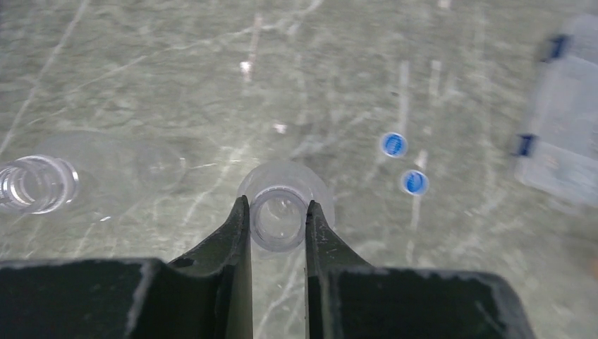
further back: the spot at pixel column 25, row 180 or the spot at pixel column 198, row 44	the spot at pixel column 198, row 44
range to the spot at pixel column 200, row 87	35 cm
camera range to the spot at pixel column 63, row 141	34 cm
the spot at pixel column 544, row 33 z-depth	38 cm
the spot at pixel column 198, row 44 → the spot at pixel column 25, row 180 length	25 cm
direct distance the spot at pixel column 544, row 33–the spot at pixel column 63, row 141	60 cm
